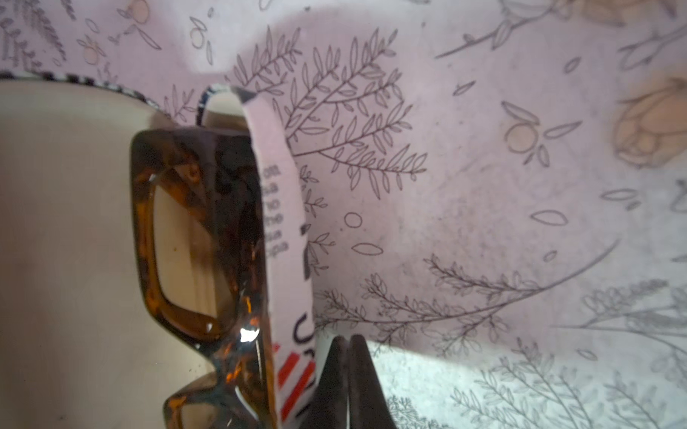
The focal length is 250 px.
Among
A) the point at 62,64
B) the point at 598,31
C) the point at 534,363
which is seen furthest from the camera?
the point at 62,64

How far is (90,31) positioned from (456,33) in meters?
0.148

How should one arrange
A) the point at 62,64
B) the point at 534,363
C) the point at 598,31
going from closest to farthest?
the point at 598,31, the point at 534,363, the point at 62,64

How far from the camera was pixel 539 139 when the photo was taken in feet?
0.237

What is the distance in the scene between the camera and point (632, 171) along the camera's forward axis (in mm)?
68

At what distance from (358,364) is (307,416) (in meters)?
0.020

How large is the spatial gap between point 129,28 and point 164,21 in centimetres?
1.8

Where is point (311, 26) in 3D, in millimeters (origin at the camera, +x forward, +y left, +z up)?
(82, 11, 57)

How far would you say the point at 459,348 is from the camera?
9.6cm

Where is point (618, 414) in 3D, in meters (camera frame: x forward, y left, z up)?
(0.085, -0.093, -0.063)

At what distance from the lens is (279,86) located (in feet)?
0.297

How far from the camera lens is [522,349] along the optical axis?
0.293 ft

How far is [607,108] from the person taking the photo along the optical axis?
66 mm

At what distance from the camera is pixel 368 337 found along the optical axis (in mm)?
107

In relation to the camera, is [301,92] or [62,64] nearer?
[301,92]

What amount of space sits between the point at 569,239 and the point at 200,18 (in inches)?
5.63

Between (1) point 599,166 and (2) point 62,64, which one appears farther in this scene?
(2) point 62,64

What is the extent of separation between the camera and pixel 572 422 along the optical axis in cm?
9.0

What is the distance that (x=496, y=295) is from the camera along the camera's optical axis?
3.43 inches

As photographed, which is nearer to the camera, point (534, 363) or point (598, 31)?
point (598, 31)

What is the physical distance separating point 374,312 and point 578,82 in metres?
0.094

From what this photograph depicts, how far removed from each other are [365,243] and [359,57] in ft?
0.195

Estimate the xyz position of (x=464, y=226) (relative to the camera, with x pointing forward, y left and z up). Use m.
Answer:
(0.085, -0.040, -0.004)
